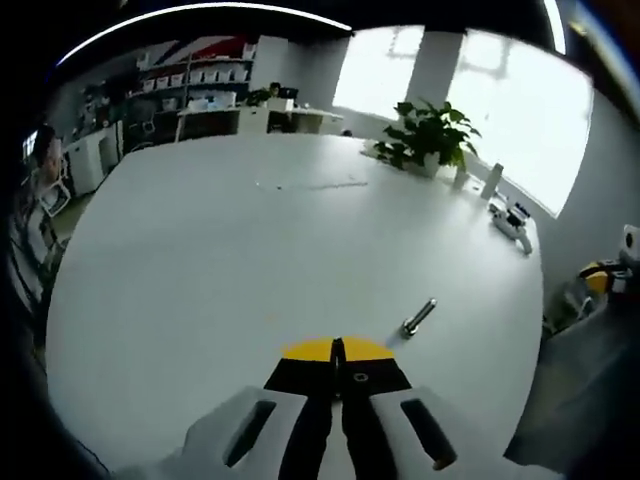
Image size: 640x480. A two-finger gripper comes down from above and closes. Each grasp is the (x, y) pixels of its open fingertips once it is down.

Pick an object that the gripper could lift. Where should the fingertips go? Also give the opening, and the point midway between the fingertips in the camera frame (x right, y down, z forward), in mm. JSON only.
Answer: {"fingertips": [[407, 310], [429, 326]], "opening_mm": 30, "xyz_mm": [89, 78, 199]}

